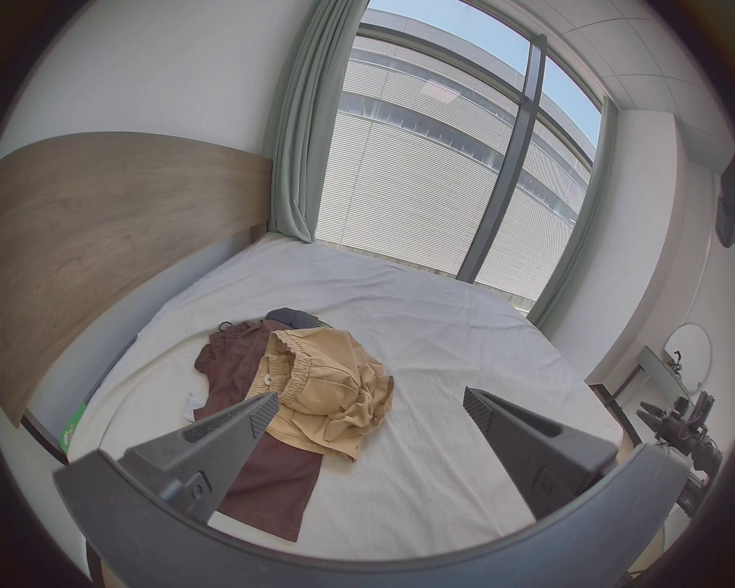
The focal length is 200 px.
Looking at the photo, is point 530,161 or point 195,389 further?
point 530,161

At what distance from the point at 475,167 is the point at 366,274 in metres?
1.20

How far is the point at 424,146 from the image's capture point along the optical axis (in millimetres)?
1140

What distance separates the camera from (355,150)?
1116mm

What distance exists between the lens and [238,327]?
1.461ft

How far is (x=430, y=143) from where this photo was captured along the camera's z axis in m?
1.13

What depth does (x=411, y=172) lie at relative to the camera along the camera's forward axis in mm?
1226

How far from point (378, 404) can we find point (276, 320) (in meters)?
0.33

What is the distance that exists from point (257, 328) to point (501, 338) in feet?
3.40

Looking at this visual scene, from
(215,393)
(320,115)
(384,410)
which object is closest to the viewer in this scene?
(215,393)

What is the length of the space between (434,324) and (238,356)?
71.5 cm

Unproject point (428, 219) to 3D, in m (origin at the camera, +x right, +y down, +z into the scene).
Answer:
(0.466, -0.564, 1.410)

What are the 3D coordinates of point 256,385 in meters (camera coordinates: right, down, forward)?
(-0.202, 0.167, 0.315)

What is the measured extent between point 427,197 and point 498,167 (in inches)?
27.50

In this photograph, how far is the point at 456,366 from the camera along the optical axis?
0.61m

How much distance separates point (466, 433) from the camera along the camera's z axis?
0.40 metres

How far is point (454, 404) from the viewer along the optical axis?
1.551ft

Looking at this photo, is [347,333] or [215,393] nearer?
[215,393]

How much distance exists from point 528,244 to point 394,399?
1.83 m

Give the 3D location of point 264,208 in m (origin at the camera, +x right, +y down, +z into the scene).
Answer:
(-0.629, -0.530, 1.075)

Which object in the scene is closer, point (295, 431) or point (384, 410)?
point (295, 431)

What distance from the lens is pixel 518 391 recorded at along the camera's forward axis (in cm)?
55.3

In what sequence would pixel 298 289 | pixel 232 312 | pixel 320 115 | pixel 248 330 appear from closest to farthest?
pixel 248 330
pixel 232 312
pixel 298 289
pixel 320 115
